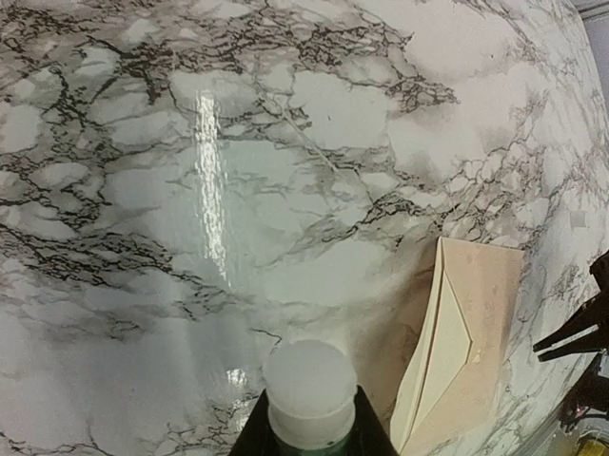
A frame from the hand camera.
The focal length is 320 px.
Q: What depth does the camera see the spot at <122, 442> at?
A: Around 11.4 cm.
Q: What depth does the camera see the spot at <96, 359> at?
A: Around 11.1 cm.
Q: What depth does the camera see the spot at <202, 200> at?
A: Around 13.0 cm.
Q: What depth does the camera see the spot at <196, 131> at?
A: Around 12.7 cm.
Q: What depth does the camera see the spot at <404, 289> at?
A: Around 17.8 cm.
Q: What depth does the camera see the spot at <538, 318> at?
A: Around 26.3 cm.
